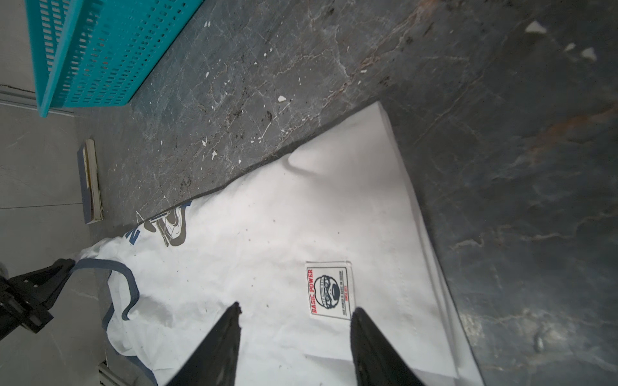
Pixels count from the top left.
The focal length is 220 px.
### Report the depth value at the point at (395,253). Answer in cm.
About 14.5 cm.

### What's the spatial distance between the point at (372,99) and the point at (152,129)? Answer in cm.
About 34.7 cm.

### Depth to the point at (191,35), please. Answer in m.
About 0.274 m.

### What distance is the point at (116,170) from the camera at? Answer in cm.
About 45.2 cm.

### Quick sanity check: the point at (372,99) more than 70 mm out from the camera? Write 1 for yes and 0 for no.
1

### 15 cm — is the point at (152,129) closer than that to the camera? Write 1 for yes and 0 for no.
0

